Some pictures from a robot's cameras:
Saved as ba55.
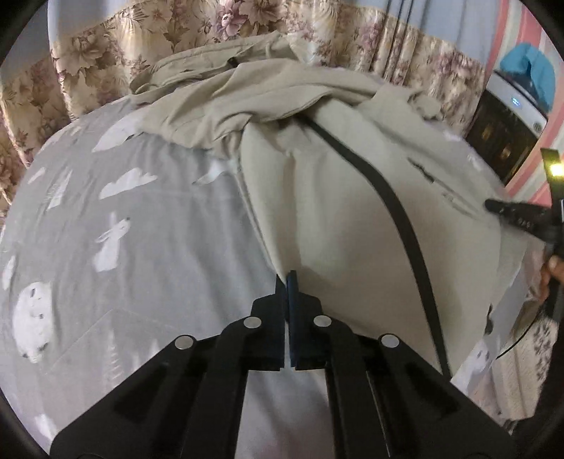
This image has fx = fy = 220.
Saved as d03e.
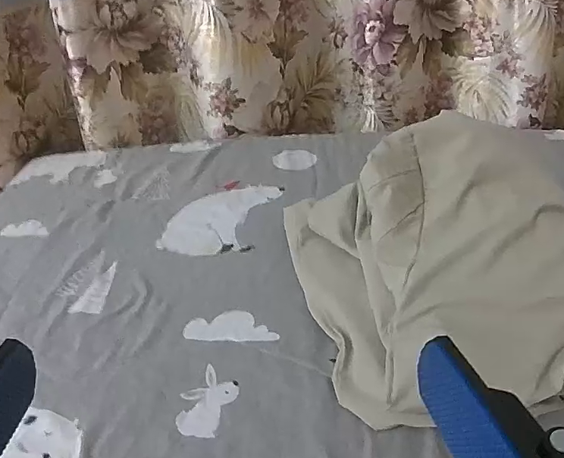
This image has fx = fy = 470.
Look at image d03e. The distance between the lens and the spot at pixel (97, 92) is 654 millimeters.
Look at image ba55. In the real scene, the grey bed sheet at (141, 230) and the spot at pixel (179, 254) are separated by 50 millimeters, point to point.
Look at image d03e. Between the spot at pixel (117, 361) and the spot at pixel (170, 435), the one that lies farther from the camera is the spot at pixel (117, 361).
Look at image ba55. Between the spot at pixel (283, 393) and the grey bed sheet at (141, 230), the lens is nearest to the spot at pixel (283, 393).
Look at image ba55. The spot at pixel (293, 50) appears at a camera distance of 285 millimeters.
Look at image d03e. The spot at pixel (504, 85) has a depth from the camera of 695 millimeters.
